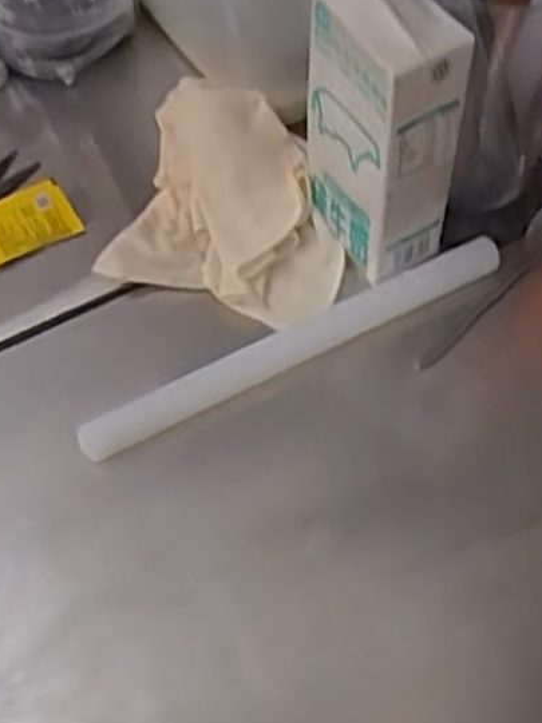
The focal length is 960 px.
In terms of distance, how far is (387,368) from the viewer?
709 millimetres

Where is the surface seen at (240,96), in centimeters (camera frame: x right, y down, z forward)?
(-2.3, -19.7, 72.6)

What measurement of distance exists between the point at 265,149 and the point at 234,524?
0.945ft

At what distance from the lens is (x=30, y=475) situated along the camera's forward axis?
0.634 meters

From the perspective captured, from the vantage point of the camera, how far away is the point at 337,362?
686 mm

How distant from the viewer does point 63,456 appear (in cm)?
63.9

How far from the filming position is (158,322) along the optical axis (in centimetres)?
70.6

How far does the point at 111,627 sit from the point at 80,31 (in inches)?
19.63

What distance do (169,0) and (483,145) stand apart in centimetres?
30.0

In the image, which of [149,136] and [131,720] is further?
[149,136]

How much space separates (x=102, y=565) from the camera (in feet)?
1.979

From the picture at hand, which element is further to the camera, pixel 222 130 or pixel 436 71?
pixel 222 130

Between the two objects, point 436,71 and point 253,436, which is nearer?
point 436,71

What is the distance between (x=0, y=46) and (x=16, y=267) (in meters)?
0.208

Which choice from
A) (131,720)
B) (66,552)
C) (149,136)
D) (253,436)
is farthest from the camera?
(149,136)

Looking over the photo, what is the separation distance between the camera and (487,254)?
70.0cm

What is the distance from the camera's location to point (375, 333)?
0.687 m

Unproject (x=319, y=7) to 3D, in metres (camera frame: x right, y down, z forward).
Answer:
(0.029, -0.213, 0.585)

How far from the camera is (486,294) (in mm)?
705

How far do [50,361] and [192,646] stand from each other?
0.772ft

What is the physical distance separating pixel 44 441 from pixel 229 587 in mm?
163

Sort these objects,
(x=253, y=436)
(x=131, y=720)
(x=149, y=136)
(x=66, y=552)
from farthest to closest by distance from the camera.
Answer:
1. (x=149, y=136)
2. (x=253, y=436)
3. (x=66, y=552)
4. (x=131, y=720)

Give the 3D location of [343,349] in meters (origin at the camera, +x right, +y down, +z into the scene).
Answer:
(0.052, -0.008, 0.682)
